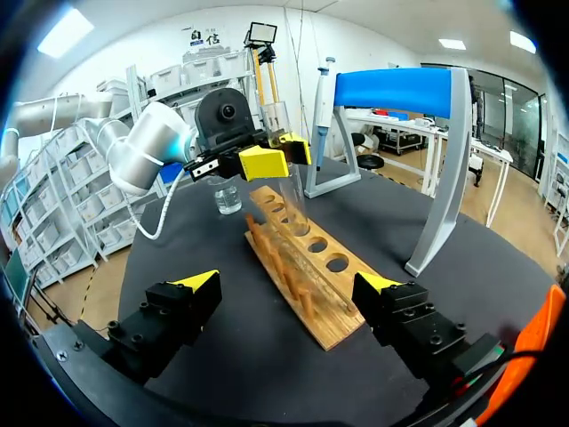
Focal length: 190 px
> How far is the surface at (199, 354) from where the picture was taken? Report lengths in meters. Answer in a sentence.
The camera depth at the surface at (199, 354) is 0.157 m.
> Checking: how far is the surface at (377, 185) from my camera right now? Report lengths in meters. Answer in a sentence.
The surface at (377, 185) appears at a camera distance of 0.437 m.
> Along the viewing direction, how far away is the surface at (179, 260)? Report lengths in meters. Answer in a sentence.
The range from the camera to the surface at (179, 260) is 0.308 m.
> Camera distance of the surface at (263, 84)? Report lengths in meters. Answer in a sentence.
The depth of the surface at (263, 84) is 1.978 m.
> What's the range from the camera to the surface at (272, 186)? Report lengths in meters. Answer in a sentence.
The depth of the surface at (272, 186) is 0.515 m.
